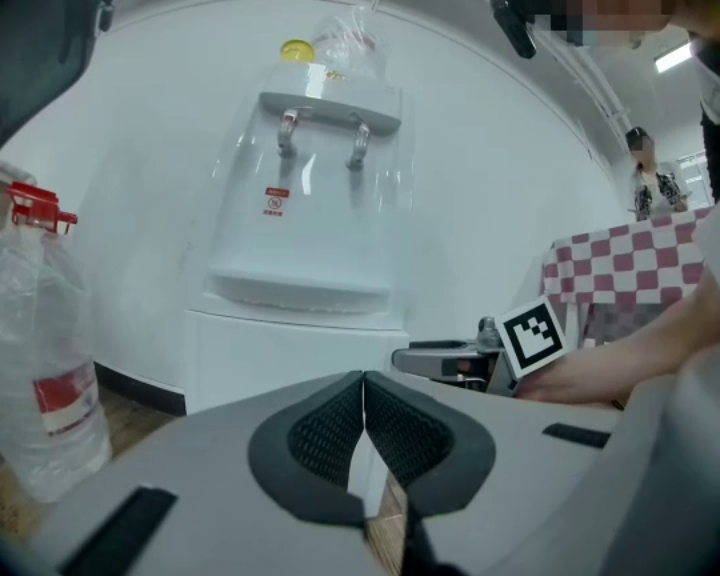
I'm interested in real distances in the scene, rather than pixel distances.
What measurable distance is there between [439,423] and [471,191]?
2.696ft

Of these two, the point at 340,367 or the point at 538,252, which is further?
the point at 538,252

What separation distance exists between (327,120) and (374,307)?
30.9 cm

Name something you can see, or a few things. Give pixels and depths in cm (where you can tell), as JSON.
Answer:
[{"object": "dispenser", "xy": [320, 202], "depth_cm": 27.7}, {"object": "bottle", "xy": [34, 336]}, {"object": "cabinet door", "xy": [291, 355], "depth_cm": 24.2}]

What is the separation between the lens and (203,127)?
0.438m

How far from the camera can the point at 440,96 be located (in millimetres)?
639

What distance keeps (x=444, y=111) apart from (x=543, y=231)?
736 mm

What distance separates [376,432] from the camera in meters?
0.091

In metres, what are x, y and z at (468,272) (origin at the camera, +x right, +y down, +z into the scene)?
(0.376, -0.050, 0.644)

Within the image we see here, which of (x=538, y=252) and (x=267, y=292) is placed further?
(x=538, y=252)

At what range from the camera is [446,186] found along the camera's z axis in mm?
627

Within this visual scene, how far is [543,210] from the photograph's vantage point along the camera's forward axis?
772 mm

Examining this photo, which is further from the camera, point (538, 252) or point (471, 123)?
point (538, 252)

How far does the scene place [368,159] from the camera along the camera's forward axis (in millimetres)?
289

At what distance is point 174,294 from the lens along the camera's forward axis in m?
0.442

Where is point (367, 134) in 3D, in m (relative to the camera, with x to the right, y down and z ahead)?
(0.011, -0.220, 0.242)

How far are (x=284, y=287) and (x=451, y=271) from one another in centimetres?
56.6

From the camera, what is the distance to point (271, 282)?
0.213m
